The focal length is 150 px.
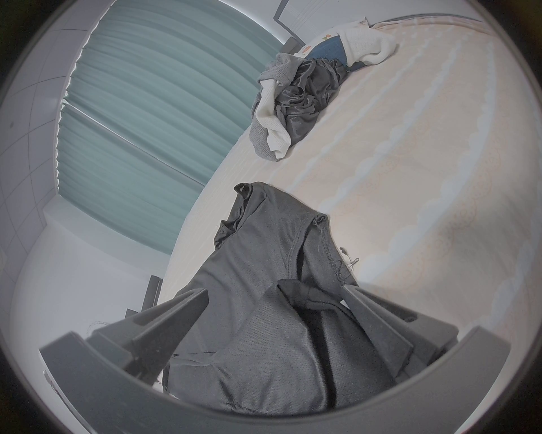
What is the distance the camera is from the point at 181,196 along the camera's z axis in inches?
66.27

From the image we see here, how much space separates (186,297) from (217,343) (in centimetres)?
17.2

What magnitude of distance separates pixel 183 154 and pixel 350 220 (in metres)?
1.760

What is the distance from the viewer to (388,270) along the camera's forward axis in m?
0.080

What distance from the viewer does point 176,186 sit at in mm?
1584

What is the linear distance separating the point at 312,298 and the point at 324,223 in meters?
0.069

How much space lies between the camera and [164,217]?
1.813m

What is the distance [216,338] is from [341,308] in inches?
7.79

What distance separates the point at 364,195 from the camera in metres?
0.119

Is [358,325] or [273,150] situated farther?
[273,150]

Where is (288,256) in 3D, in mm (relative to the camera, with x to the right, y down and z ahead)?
(18, 40, 145)

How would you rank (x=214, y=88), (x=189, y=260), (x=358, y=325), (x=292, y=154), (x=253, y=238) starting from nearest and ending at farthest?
(x=358, y=325), (x=253, y=238), (x=292, y=154), (x=189, y=260), (x=214, y=88)

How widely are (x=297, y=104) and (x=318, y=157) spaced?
11.7 cm

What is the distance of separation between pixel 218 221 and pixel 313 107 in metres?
0.368

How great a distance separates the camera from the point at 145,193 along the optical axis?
1.533 metres

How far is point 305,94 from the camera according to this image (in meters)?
0.223

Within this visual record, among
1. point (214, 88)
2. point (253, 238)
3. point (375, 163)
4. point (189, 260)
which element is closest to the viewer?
point (375, 163)

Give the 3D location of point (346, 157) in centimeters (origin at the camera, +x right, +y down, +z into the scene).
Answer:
(9.0, -7.0, 15.4)

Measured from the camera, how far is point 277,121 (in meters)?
0.243

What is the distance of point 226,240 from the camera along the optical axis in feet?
0.946

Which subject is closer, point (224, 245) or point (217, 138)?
point (224, 245)

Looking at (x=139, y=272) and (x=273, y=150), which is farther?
(x=139, y=272)

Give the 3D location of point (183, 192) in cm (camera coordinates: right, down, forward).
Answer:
(-109.5, -30.9, 165.4)
